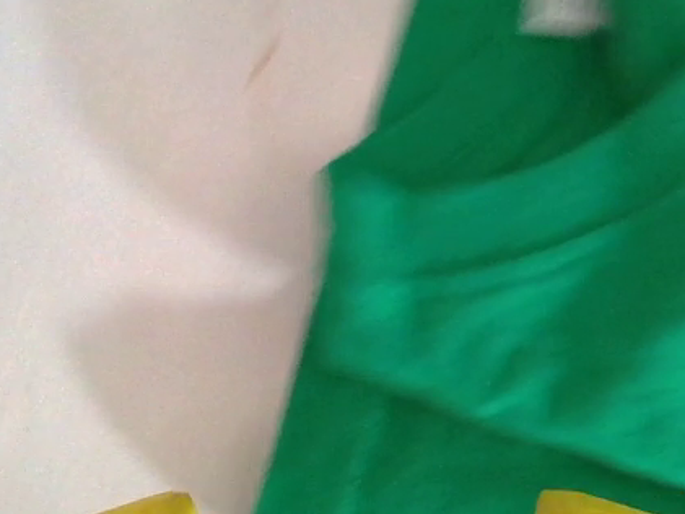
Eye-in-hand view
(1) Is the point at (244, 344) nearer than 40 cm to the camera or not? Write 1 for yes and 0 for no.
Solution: 1
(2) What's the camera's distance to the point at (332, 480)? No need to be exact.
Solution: 14 cm
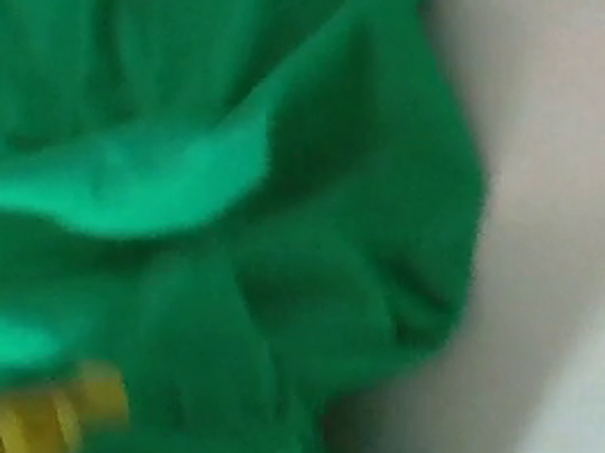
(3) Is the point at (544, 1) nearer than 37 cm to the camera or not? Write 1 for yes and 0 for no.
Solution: 1
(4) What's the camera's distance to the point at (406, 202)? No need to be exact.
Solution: 23 cm
